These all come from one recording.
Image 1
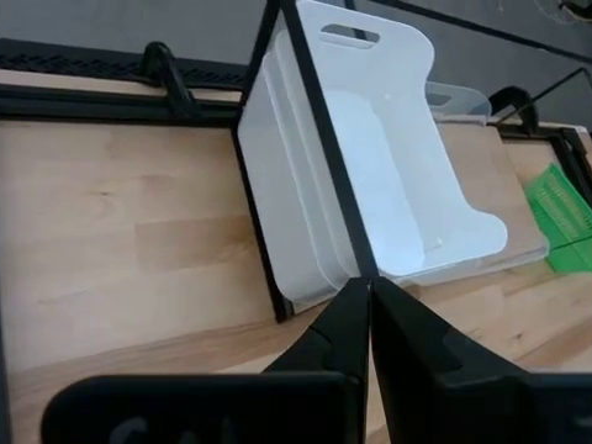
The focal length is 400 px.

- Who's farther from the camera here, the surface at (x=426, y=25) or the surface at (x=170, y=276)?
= surface at (x=426, y=25)
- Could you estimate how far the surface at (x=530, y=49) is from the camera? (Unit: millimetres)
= 3008
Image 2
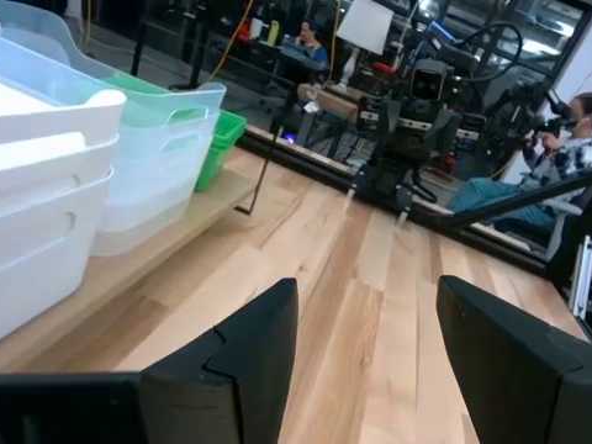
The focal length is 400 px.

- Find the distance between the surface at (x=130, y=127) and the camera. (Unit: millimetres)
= 258
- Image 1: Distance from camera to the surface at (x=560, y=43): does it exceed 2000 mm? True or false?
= True.
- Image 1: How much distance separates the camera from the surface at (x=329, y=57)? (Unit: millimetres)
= 337
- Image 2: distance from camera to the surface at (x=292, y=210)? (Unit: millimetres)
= 618
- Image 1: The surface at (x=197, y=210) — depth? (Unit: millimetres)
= 369
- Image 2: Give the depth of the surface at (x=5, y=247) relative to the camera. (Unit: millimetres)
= 191
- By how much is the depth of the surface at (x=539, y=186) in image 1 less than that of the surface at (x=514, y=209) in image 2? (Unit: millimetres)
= 129
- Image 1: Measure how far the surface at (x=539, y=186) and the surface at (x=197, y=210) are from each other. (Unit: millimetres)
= 506
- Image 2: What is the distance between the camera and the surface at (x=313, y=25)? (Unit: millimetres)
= 4608
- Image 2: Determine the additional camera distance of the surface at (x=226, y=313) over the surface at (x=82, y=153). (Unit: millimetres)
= 156
